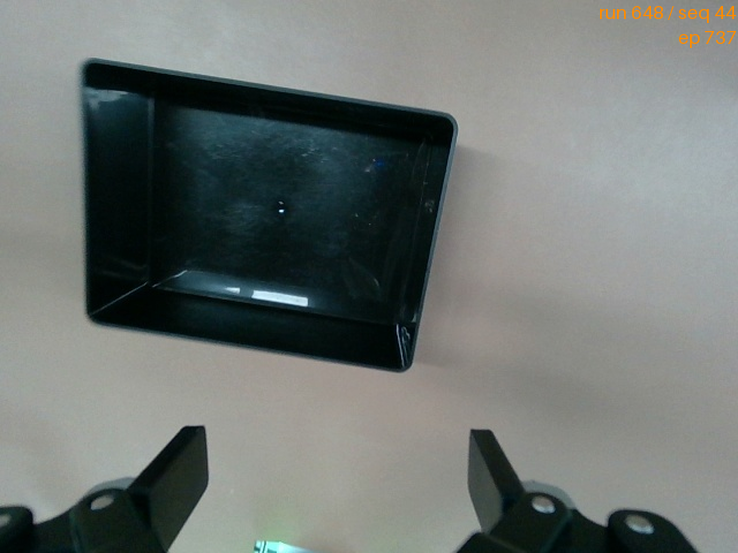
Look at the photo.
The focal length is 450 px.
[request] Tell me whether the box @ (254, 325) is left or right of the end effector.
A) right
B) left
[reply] B)
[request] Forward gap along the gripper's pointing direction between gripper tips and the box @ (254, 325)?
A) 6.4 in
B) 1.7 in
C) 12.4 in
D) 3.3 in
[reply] C)
